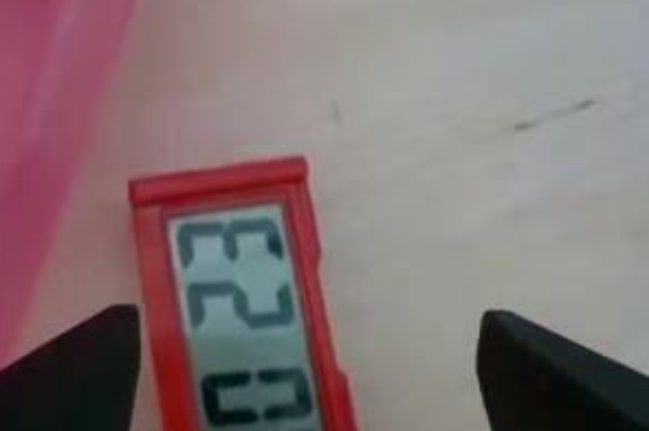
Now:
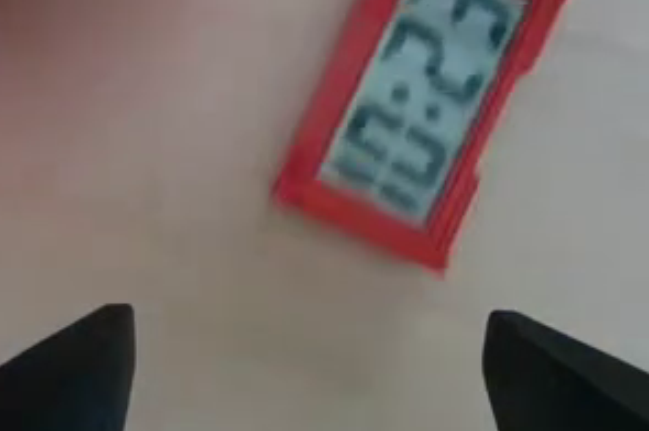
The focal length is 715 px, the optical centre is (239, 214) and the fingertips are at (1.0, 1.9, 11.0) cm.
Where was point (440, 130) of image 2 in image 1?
[285, 356]
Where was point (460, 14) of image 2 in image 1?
[233, 249]
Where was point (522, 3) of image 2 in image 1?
[276, 207]
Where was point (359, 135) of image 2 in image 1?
[219, 411]
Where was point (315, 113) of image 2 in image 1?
[167, 418]
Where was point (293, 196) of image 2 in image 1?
out of view
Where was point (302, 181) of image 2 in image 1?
out of view
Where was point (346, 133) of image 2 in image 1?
[207, 417]
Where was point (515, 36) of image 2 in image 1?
[290, 235]
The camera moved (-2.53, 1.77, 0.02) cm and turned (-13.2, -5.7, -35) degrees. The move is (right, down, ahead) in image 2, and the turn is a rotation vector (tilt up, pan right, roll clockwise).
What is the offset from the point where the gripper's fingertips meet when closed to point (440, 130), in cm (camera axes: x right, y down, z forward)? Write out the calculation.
In image 1: (285, 356)
Lens distortion: small
Corrected for the turn = (285, 356) rotated by (13.2, 5.7, 35) degrees = (311, 221)
Parallax in x = 311 - 440 = -129 px
Pixels from centre = 311 - 239 = 72 px
Depth = (focal length * move right - pixels from centre * move ahead) / parallax = (715 * (-2.53) - 72 * 0.02) / (-129) = (-1808.95 - 1.44) / (-129) = -1810.39 / (-129) = 14.0 cm
Right of the camera = (x - centre x) * depth / focal length = (440 - 239) * 14.0 / 715 = 3.9 cm
Down from the camera = (y - centre y) * depth / focal length = (130 - 214) * 14.0 / 715 = -1.6 cm
From the fingertips = (right, down, depth) - fingertips = (3.9, -1.6, 14.0) - (1.0, 1.9, 11.0) = (2.9, -3.5, 3.0) cm
Between the fingers? no
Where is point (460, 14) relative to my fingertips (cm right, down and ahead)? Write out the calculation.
In image 1: (233, 249)
Lens distortion: small
Corrected for the turn = (233, 249) rotated by (13.2, 5.7, 35) degrees = (331, 104)
Parallax in x = 331 - 460 = -129 px
Pixels from centre = 331 - 239 = 92 px
Depth = (focal length * move right - pixels from centre * move ahead) / parallax = (715 * (-2.53) - 92 * 0.02) / (-129) = (-1808.95 - 1.84) / (-129) = -1810.79 / (-129) = 14.0 cm
Right of the camera = (x - centre x) * depth / focal length = (460 - 239) * 14.0 / 715 = 4.3 cm
Down from the camera = (y - centre y) * depth / focal length = (14 - 214) * 14.0 / 715 = -3.9 cm
From the fingertips = (right, down, depth) - fingertips = (4.3, -3.9, 14.0) - (1.0, 1.9, 11.0) = (3.3, -5.8, 3.0) cm
Between the fingers? no
